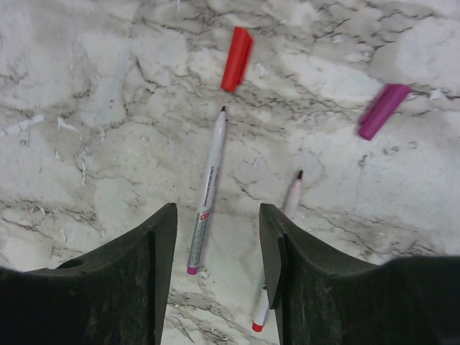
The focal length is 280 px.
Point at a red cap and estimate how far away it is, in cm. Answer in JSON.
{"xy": [241, 41], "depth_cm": 18.9}
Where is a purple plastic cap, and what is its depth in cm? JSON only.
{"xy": [192, 271], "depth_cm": 22.2}
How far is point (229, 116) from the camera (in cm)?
20.9
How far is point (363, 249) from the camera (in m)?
0.216
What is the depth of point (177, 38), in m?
0.202
